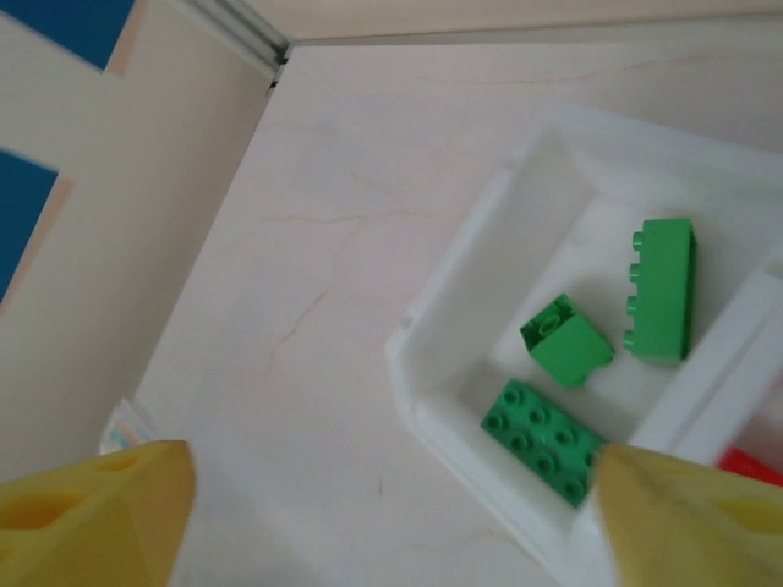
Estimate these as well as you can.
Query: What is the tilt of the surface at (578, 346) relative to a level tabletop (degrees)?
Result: 37°
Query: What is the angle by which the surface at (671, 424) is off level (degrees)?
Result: 1°
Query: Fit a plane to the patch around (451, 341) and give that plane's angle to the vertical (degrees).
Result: 3°
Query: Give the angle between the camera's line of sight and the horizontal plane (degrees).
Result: 50°
